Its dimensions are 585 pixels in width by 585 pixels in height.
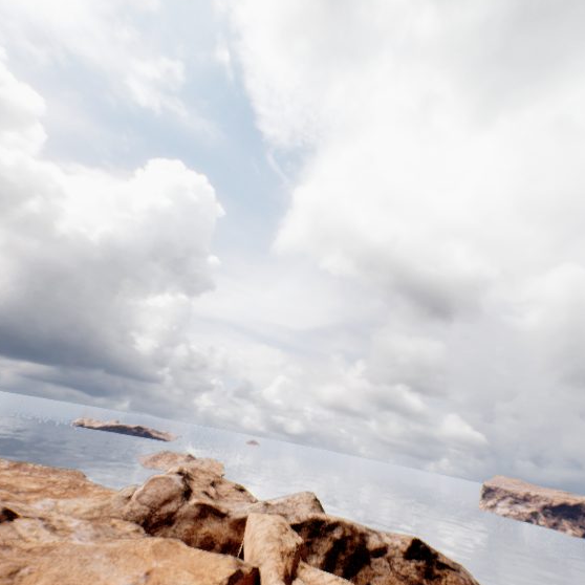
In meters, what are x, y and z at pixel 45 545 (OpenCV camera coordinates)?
(-17.00, 17.75, 22.20)

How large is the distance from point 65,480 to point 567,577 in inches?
3974

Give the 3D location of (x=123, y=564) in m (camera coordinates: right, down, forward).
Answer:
(-11.41, 18.65, 21.62)

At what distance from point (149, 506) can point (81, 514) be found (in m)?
6.89

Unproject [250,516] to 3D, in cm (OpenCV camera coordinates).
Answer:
(-452, 2433, 3438)

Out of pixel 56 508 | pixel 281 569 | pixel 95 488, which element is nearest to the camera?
pixel 281 569

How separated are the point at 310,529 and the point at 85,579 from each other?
25481 millimetres

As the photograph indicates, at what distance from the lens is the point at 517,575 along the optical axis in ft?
209

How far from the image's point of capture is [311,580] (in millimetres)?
26559

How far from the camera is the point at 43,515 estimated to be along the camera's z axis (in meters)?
28.6

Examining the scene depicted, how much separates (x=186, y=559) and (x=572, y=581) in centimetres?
9004

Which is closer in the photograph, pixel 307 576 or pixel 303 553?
pixel 307 576

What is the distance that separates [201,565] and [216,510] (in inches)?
593

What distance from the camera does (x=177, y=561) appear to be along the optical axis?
2312 centimetres

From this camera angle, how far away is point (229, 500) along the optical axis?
145 ft

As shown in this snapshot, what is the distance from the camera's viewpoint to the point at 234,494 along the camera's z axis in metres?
52.4

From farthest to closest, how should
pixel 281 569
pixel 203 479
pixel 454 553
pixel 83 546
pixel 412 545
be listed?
1. pixel 454 553
2. pixel 203 479
3. pixel 412 545
4. pixel 281 569
5. pixel 83 546

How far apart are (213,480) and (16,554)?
38.9 meters

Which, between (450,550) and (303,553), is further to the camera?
(450,550)

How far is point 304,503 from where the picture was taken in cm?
4261

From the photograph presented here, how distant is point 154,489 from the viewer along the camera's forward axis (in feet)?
127

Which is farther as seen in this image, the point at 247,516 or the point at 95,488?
the point at 95,488

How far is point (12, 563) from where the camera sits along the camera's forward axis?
1937 cm
